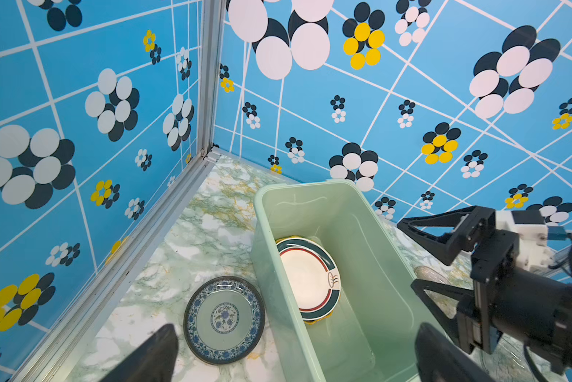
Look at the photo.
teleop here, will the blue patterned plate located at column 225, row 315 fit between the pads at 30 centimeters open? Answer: Yes
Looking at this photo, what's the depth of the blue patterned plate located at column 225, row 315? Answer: Roughly 48.9 centimeters.
